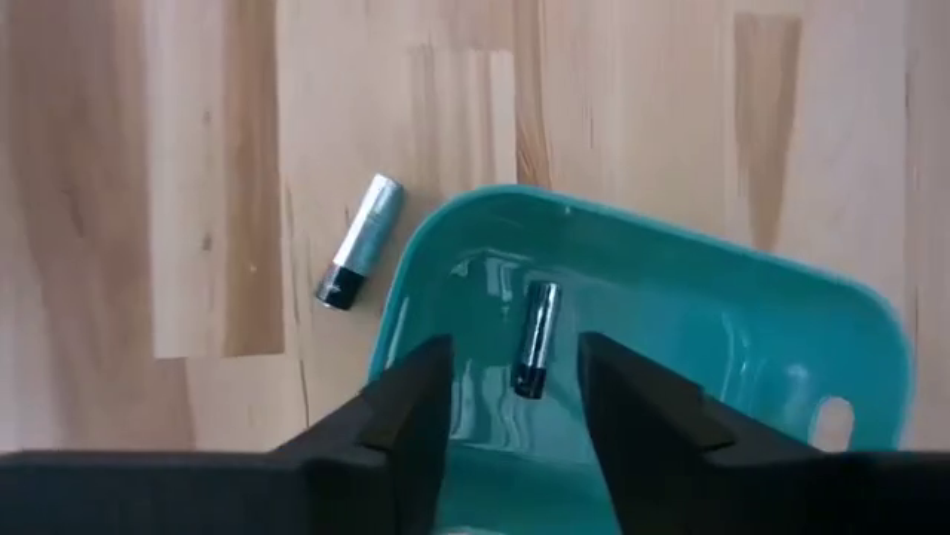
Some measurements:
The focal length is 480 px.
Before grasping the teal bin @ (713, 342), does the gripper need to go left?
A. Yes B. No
B
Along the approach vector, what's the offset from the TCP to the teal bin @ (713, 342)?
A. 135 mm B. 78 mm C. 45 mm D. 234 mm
B
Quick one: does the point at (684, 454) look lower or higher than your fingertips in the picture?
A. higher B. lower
B
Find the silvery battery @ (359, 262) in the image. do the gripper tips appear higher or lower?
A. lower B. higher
A
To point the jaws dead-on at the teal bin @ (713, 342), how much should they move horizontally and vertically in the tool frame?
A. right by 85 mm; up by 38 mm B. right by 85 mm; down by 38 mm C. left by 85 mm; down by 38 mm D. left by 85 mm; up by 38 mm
B
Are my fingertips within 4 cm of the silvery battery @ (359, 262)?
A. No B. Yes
A
